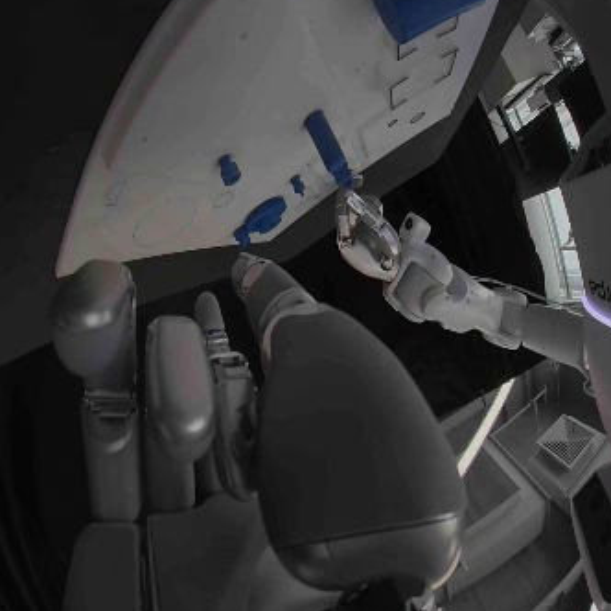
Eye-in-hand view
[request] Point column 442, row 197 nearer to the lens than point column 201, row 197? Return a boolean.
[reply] false
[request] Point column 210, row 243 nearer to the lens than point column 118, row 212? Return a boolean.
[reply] false
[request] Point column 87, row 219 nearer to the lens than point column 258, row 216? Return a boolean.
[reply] true
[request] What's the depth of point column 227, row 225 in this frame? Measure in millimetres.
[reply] 295
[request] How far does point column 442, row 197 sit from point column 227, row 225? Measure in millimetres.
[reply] 1459
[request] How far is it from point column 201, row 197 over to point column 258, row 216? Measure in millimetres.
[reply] 103
